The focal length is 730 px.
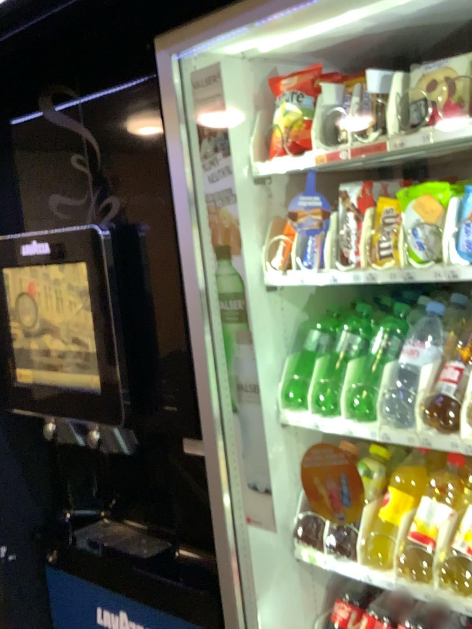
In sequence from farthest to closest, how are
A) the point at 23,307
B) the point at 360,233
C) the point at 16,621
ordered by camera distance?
the point at 16,621 → the point at 23,307 → the point at 360,233

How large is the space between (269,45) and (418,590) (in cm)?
96

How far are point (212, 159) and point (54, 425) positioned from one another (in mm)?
850

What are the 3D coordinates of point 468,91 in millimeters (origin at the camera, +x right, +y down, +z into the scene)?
(348, -332, 1056)

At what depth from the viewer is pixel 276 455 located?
1.43 m

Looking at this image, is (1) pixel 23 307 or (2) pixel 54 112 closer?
(2) pixel 54 112

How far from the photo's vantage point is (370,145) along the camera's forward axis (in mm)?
1180

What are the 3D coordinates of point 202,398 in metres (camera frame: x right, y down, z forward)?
(-0.06, 0.15, 1.35)

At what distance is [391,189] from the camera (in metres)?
1.32

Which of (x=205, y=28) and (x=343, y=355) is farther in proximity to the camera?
(x=343, y=355)

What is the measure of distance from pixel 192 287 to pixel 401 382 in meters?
0.40

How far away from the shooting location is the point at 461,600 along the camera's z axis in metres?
1.19

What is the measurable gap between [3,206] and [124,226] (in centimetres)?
47

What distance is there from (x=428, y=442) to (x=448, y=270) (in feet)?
0.95

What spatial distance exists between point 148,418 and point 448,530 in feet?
2.04

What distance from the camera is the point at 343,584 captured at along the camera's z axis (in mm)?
1495

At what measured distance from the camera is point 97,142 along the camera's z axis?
1.49m

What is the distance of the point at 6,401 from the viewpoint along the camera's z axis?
1.80 metres

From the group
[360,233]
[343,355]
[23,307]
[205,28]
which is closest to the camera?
[205,28]

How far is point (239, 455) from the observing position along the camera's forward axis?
131 cm

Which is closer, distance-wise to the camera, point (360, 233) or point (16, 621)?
point (360, 233)

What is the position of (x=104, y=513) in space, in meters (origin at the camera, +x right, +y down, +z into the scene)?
(-0.33, 0.50, 1.89)

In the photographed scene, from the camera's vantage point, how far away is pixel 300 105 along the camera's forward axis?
4.34 feet
